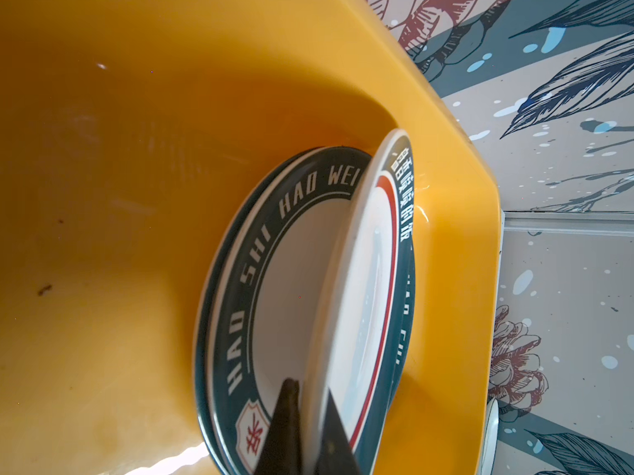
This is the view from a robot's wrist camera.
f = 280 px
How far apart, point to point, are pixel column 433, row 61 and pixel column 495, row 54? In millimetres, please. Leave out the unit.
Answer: 52
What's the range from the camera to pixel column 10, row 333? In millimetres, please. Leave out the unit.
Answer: 78
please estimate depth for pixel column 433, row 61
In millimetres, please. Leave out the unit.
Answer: 271
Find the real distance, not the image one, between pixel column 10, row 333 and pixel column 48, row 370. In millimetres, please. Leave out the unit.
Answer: 16
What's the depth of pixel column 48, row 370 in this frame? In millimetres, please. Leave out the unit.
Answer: 85
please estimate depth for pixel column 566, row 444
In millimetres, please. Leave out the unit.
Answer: 639
